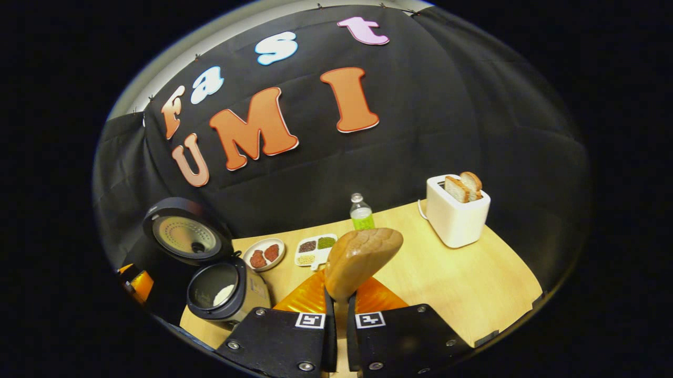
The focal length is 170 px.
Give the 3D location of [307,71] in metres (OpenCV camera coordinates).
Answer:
(-0.113, -0.521, 0.470)

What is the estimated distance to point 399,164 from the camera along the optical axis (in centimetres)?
62.6

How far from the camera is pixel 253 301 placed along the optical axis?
25.0cm

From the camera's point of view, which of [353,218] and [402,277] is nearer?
[402,277]

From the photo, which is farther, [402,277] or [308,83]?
[308,83]

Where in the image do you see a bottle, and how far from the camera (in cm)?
[362, 212], 43.9 cm

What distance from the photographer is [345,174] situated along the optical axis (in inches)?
25.82

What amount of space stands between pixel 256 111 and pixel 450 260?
864 millimetres

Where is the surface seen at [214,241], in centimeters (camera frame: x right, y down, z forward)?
(-29.9, 13.6, 30.9)

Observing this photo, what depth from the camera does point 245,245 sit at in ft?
2.334

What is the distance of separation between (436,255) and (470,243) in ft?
0.386

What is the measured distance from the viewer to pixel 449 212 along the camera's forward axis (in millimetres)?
350

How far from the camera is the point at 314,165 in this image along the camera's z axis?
2.112 ft

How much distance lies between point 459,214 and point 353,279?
0.359 metres

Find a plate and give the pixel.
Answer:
[265, 254]

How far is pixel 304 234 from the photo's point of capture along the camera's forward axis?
689mm

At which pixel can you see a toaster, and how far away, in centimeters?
(456, 210), 31.6 centimeters

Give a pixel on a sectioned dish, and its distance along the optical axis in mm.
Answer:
(314,249), 552 mm

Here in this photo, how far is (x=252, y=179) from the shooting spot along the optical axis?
2.227 feet

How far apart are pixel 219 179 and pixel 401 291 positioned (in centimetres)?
89.0
